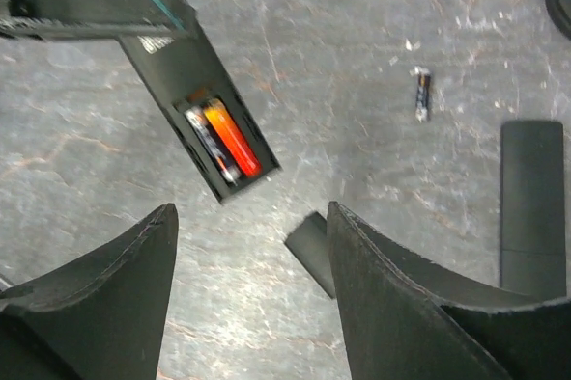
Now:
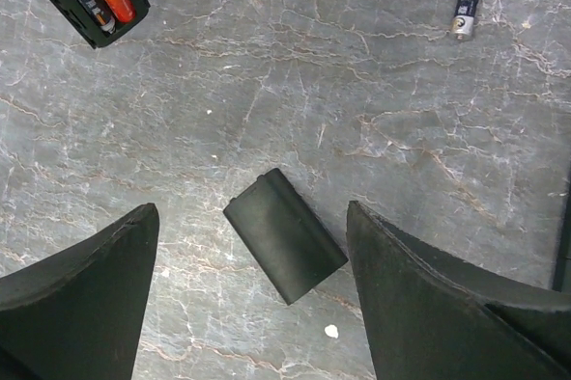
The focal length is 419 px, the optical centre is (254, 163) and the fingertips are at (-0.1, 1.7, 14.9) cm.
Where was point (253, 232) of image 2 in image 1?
[304, 253]
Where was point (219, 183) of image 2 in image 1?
[279, 224]
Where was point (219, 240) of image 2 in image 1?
[283, 262]
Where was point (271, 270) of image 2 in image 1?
[318, 277]
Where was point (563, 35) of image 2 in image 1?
[483, 114]
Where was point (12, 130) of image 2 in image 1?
[135, 202]
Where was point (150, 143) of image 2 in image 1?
[231, 202]
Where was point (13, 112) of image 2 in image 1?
[135, 190]
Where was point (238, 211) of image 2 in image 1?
[292, 241]
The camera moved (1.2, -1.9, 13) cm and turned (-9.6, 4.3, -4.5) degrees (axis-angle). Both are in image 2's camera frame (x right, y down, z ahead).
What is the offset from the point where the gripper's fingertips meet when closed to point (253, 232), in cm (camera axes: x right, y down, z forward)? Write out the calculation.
In image 1: (304, 253)
Lens distortion: small
Without the rotation = (304, 253) rotated by (9.6, -4.3, 4.5) degrees = (267, 184)
Parallax in y = 184 - 232 = -48 px
Pixels from centre = 184 - 163 = 21 px
Depth = (focal length * move down - pixels from centre * move ahead) / parallax = (419 * (-1.9) - 21 * 13) / (-48) = (-796.1 - 273) / (-48) = -1069.1 / (-48) = 22.3 cm
Right of the camera = (x - centre x) * depth / focal length = (253 - 254) * 22.3 / 419 = -0.1 cm
Down from the camera = (y - centre y) * depth / focal length = (232 - 163) * 22.3 / 419 = 3.7 cm
From the fingertips = (right, down, depth) - fingertips = (-0.1, 3.7, 22.3) - (-0.1, 1.7, 14.9) = (0.0, 2.0, 7.4) cm
Between the fingers? no
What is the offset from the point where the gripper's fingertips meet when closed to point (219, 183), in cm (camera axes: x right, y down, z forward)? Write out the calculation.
In image 1: (279, 224)
Lens distortion: small
Without the rotation = (279, 224) rotated by (9.6, -4.3, 4.5) degrees = (245, 154)
Parallax in y = 154 - 183 = -29 px
Pixels from centre = 154 - 163 = -9 px
Depth = (focal length * move down - pixels from centre * move ahead) / parallax = (419 * (-1.9) - (-9) * 13) / (-29) = (-796.1 - (-117)) / (-29) = -679.1 / (-29) = 23.4 cm
Right of the camera = (x - centre x) * depth / focal length = (219 - 254) * 23.4 / 419 = -2.0 cm
Down from the camera = (y - centre y) * depth / focal length = (183 - 163) * 23.4 / 419 = 1.1 cm
From the fingertips = (right, down, depth) - fingertips = (-2.0, 1.1, 23.4) - (-0.1, 1.7, 14.9) = (-1.9, -0.6, 8.5) cm
Between the fingers? no
